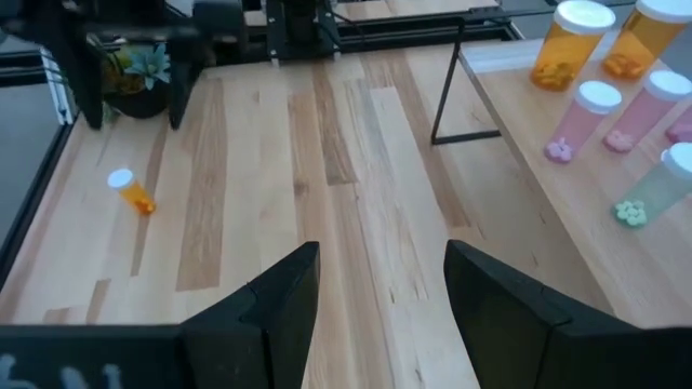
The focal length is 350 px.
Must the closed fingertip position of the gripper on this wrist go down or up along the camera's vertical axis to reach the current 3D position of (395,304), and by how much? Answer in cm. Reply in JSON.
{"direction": "down", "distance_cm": 9.3}

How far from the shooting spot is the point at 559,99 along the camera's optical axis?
0.326 metres

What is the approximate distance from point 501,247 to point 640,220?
0.167m

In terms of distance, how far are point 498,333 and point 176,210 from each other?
1.430 ft

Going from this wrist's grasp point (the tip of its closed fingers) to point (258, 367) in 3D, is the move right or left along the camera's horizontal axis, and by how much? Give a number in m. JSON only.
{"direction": "left", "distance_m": 0.025}

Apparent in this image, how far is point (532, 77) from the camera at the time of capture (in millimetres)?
339

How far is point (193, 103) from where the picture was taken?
1.803 ft

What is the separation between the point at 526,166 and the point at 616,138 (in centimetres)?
7.7

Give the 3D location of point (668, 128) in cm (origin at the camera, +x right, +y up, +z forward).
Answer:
(27.0, 5.8, 29.6)

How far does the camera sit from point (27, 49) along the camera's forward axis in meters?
0.600

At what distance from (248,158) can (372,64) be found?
280 mm

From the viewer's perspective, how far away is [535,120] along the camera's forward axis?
30.9cm

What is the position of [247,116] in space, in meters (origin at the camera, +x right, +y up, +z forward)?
(-0.158, 0.122, 0.531)

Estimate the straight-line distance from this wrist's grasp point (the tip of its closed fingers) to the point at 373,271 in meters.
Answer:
0.282

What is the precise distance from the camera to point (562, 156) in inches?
10.91

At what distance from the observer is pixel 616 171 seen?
275 mm

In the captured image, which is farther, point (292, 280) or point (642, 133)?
point (642, 133)

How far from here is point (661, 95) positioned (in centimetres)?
24.1

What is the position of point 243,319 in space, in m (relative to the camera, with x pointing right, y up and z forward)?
(-0.019, -0.021, 0.061)

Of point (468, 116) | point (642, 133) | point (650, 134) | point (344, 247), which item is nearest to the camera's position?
point (642, 133)

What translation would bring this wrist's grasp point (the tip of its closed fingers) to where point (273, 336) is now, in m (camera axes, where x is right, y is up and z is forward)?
(-0.024, -0.006, -0.047)

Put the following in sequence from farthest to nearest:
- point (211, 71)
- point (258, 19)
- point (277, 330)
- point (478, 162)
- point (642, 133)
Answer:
point (258, 19), point (211, 71), point (478, 162), point (642, 133), point (277, 330)

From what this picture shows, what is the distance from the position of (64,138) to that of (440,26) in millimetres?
650

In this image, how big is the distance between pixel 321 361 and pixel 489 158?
33.4 centimetres

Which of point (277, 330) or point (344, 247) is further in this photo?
point (344, 247)

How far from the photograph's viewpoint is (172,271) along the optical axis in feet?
1.262
